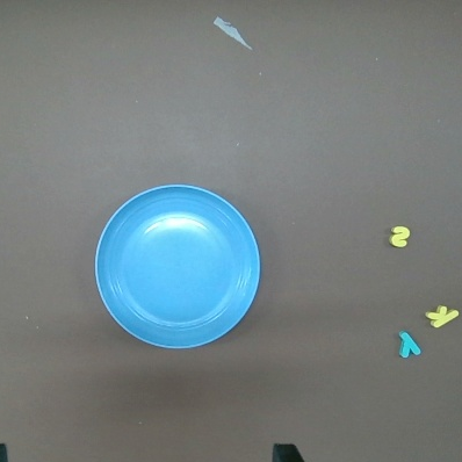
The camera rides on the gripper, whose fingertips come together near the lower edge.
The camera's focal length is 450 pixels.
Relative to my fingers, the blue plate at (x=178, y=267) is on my right.
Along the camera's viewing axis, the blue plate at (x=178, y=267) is 56 cm out.
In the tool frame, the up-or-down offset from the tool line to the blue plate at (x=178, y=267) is 5 cm up.
